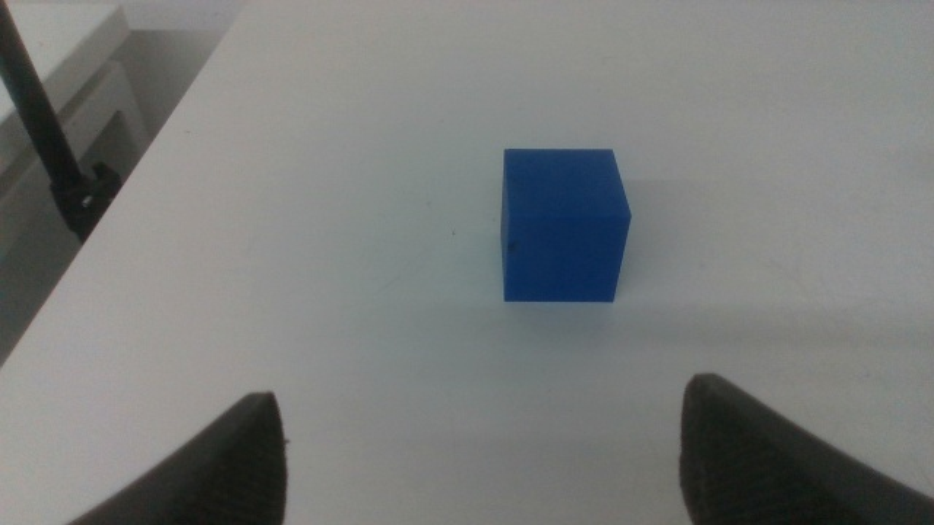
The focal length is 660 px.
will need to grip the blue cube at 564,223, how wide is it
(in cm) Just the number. 4.9
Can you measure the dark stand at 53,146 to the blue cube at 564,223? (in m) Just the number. 0.361
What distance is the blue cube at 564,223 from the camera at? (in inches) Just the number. 10.1
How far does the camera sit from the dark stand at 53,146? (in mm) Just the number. 433
